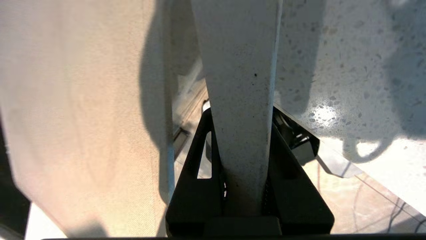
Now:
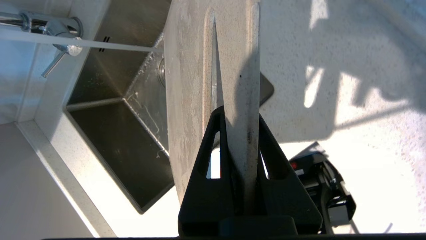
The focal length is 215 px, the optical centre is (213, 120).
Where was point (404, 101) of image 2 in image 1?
out of view
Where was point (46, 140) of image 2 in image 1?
out of view
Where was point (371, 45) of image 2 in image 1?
out of view
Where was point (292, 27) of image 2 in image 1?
out of view
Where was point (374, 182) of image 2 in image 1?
[325, 112]
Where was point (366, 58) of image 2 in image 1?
out of view
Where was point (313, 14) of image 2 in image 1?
out of view
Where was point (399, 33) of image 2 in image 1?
out of view
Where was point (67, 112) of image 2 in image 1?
out of view
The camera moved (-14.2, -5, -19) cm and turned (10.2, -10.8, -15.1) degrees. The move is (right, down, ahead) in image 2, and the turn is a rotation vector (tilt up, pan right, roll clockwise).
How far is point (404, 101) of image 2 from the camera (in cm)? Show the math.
Same point in image 1: out of view, so can't triangulate
Depth by eye: about 27.9 cm
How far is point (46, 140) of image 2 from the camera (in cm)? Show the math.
Same point in image 1: out of view, so can't triangulate
Depth by eye: about 75.4 cm
